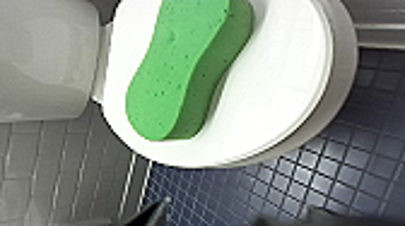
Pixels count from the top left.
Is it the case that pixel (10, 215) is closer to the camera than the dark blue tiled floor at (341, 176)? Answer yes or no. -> no
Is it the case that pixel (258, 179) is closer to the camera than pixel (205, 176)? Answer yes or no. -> yes
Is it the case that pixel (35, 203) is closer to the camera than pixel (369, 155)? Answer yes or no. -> no
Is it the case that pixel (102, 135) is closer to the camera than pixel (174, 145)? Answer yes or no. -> no
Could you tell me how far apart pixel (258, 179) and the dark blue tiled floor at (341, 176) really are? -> It comes to 23.4 centimeters.
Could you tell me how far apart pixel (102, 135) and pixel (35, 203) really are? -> roughly 30.7 centimeters
